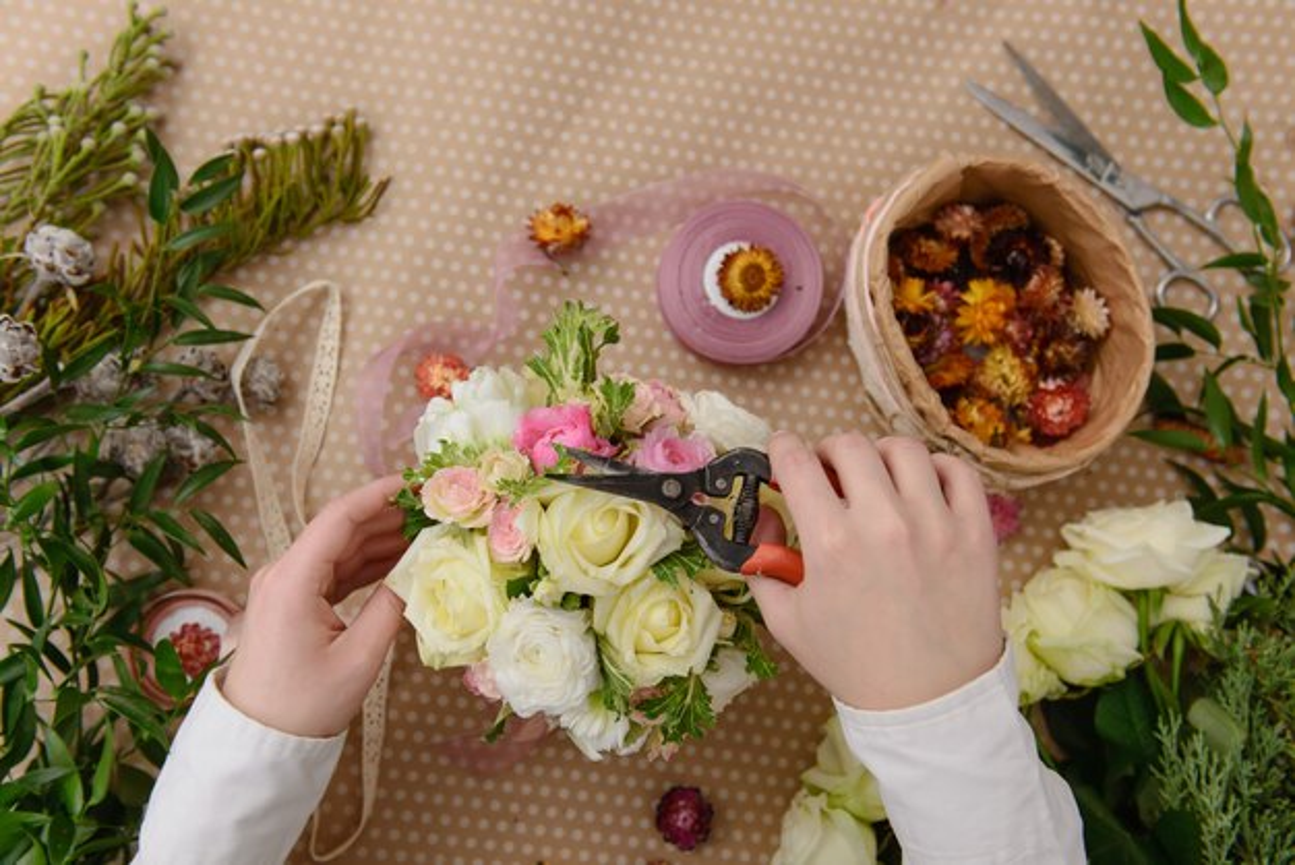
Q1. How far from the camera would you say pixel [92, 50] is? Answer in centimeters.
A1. Roughly 84.7 cm.

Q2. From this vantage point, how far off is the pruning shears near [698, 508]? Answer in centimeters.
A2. Around 64.9 cm.

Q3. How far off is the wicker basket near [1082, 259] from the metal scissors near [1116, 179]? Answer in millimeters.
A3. Around 63 mm, point to point.

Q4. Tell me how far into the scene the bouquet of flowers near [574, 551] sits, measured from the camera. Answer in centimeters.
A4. Maybe 61.8 cm.

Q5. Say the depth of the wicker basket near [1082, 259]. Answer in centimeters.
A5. Around 84.8 cm.

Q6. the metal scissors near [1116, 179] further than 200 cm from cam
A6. No.

